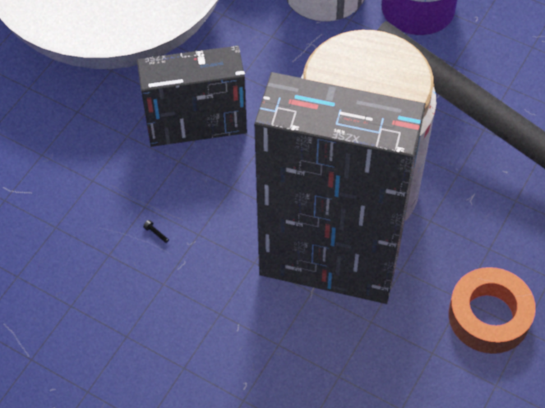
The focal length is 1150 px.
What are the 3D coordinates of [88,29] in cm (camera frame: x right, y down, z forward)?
(-14.7, -13.9, 91.4)

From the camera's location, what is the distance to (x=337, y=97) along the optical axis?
0.654m

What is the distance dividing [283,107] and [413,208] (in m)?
0.201

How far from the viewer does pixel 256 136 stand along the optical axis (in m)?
0.656

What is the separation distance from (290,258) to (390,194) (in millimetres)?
120

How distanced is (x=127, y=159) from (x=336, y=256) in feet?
0.636

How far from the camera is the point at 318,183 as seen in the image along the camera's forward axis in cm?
68.1

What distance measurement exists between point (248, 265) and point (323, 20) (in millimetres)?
227

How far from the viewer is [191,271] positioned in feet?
2.635

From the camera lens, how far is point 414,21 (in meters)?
0.901

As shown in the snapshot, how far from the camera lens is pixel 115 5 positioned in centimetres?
92.8

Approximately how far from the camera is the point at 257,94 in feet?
2.901

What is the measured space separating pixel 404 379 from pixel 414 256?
9.4 cm

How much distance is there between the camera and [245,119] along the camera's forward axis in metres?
0.848

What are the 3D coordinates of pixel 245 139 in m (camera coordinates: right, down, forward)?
(-0.020, -0.049, 0.862)

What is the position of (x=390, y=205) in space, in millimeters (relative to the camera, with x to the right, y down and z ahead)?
(70, 1, 681)

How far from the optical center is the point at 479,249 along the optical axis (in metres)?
0.811
